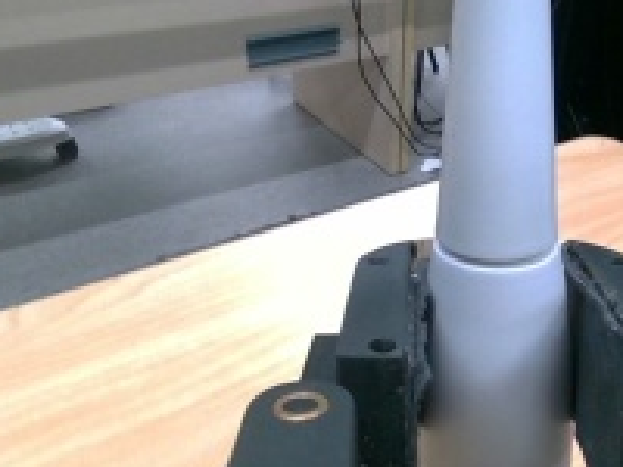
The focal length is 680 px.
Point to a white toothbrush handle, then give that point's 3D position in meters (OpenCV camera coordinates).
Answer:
(493, 356), at (0.024, 0.016, 0.087)

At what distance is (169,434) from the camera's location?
0.328 meters

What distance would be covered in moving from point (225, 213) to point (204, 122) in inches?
18.93

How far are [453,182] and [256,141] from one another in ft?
5.854

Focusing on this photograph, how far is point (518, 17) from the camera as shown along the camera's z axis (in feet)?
0.279

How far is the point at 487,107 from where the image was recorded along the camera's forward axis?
0.087 meters

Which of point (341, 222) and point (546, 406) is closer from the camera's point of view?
point (546, 406)

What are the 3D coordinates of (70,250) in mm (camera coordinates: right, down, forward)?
(-476, 37, 1456)

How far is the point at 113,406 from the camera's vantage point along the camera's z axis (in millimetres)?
345

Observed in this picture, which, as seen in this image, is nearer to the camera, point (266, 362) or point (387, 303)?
point (387, 303)

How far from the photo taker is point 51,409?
1.135 ft

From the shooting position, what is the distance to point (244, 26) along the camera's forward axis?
1380 mm

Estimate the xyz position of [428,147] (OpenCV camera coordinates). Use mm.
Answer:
(299, -216, 1698)

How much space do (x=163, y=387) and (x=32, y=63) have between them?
103.5 cm

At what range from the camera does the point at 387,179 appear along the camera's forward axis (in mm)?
1677

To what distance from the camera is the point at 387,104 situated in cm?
163.5

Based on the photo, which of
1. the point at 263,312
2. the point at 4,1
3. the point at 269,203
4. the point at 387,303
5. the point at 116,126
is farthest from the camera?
the point at 116,126

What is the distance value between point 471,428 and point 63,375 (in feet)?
1.038
